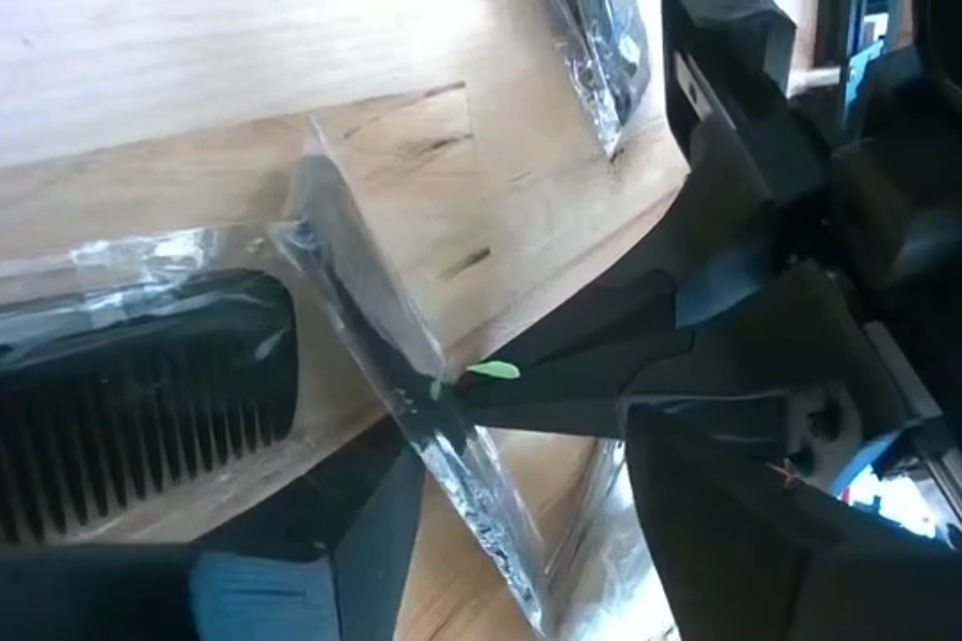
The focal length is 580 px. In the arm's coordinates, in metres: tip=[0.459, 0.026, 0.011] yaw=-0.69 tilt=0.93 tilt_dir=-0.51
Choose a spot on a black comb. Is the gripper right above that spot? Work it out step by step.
Black comb: at (93, 394)
Spot straight below the gripper: (456, 405)
Error right in the picture ≈ -0.066 m
Error up in the picture ≈ 0.020 m
Picture right, in the arm's axes = (cos(yaw), sin(yaw)) = (cos(-0.69), sin(-0.69)) = (0.771, -0.637)
Picture up, in the arm's axes = (-sin(yaw), cos(yaw)) = (0.637, 0.771)
Move = error right × picture right + error up × picture up = -0.066 × (0.771, -0.637) + 0.020 × (0.637, 0.771) = (-0.038, 0.057) m
New position = tip + move = (0.459, 0.026) + (-0.038, 0.057) = (0.421, 0.083) m
Distance to move = √((-0.038)² + 0.057²) = 0.069 m
Lined up (within 0.02 m)? 0.069 ≥ 0.02, so no
